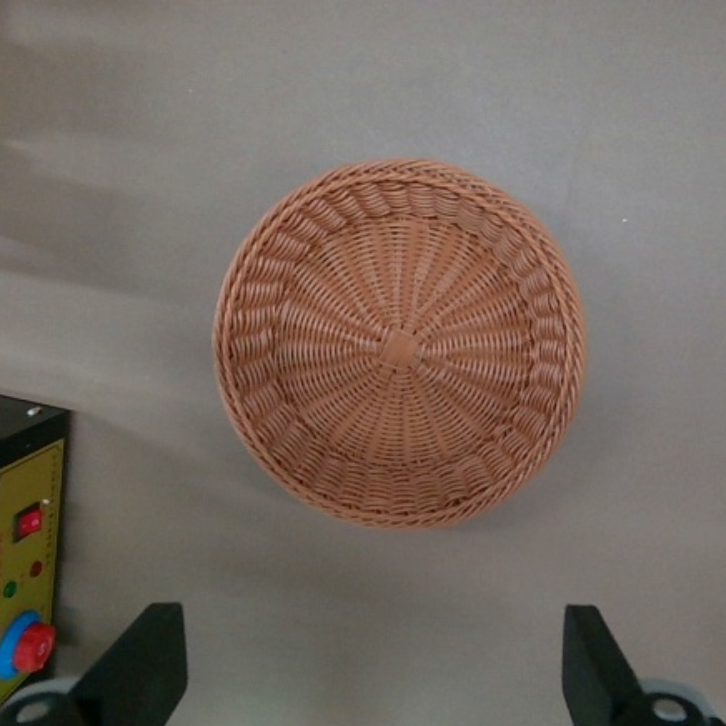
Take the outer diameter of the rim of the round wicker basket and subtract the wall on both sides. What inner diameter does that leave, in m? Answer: 0.274
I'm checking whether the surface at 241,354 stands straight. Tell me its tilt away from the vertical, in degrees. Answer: 29
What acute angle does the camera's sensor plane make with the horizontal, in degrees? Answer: 13
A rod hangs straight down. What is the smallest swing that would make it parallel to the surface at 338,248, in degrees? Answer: 87
